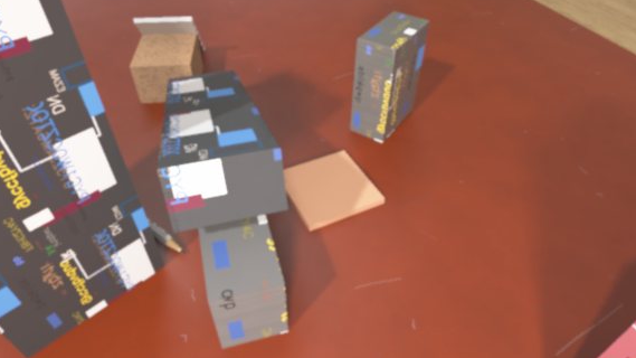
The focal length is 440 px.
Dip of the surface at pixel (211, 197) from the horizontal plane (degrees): 71
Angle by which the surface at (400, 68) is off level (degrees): 90
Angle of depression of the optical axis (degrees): 43
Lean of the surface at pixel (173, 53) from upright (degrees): 90
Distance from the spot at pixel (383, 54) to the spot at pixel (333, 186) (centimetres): 12.5
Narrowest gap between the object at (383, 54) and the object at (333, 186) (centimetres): 3.8
